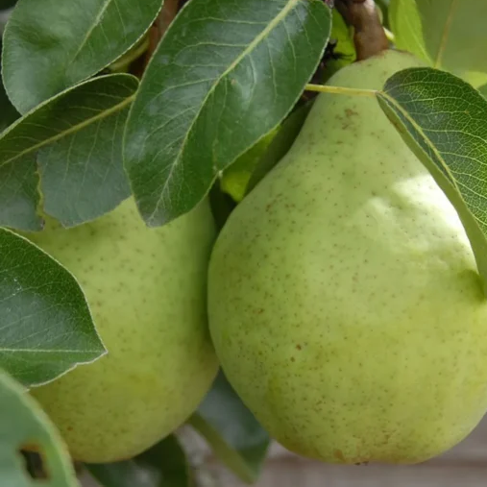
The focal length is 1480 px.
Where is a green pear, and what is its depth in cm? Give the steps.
Position in the image: (358, 293)
Endpoints: (332, 77), (390, 460)
Apparent span = sqrt((390 - 332)^2 + (460 - 77)^2) = 387 px
True span ≈ 9.4 cm
Distance from the camera = focal length * true span / apparent span = 1480 * 9.4 / 387 = 35.9 cm
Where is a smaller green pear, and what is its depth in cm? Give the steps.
Position in the image: (134, 330)
Endpoints: (117, 459), (133, 202)
Apparent span = sqrt((133 - 117)^2 + (459 - 202)^2) = 257 px
True span ≈ 6.7 cm
Distance from the camera = focal length * true span / apparent span = 1480 * 6.7 / 257 = 38.6 cm
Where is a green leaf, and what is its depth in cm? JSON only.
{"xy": [220, 85], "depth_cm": 34.3}
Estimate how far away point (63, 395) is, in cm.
37.9
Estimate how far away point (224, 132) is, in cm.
34.0
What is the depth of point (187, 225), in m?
0.398
